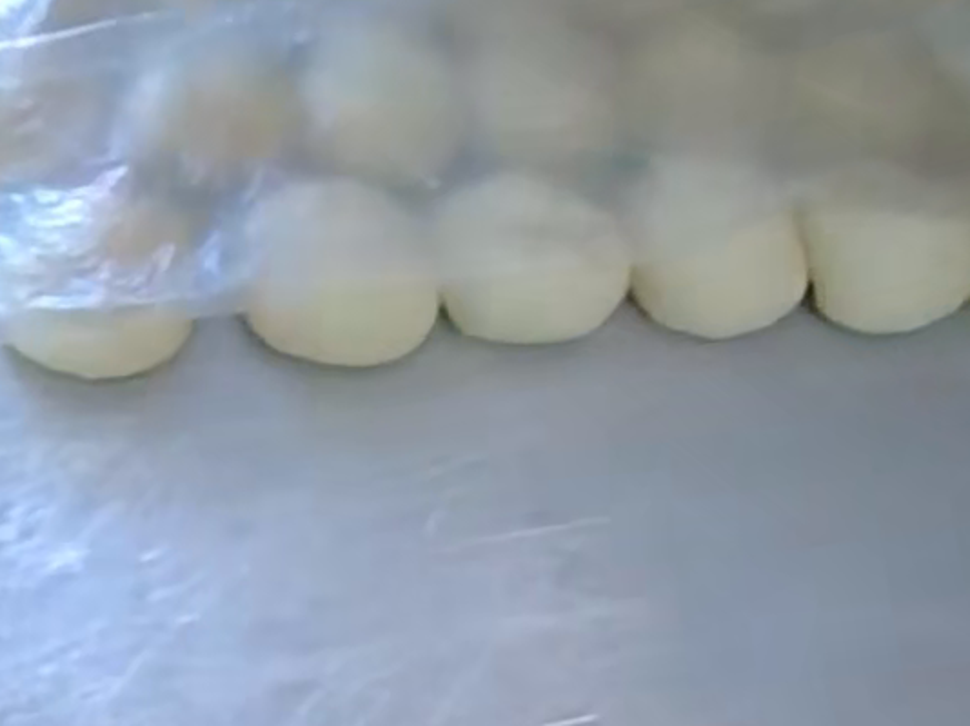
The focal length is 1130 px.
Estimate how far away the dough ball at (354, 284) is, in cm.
52.6
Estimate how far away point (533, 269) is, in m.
0.508
